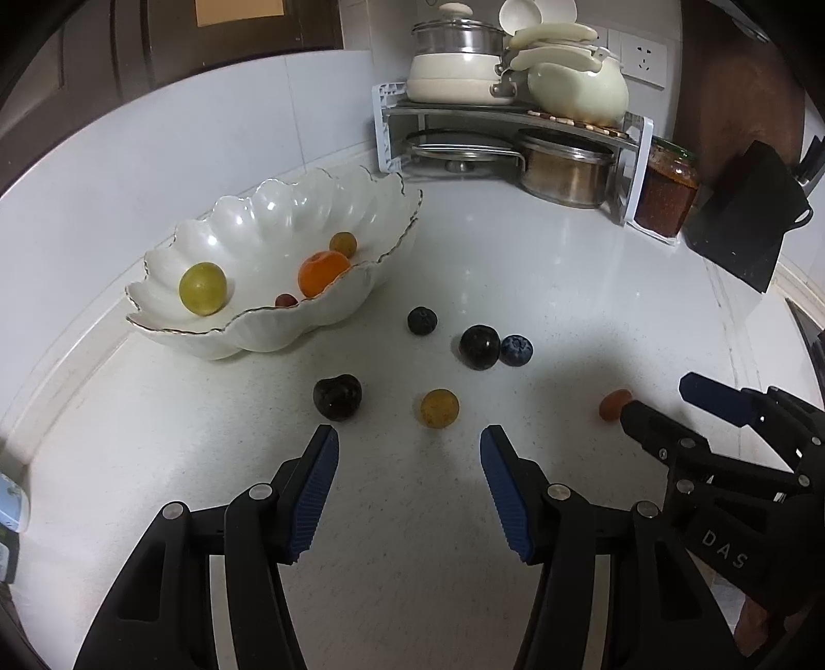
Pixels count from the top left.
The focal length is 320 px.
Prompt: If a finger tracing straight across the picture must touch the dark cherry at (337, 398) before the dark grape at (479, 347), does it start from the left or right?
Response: left

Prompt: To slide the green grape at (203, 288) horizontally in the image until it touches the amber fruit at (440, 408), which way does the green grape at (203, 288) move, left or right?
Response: right

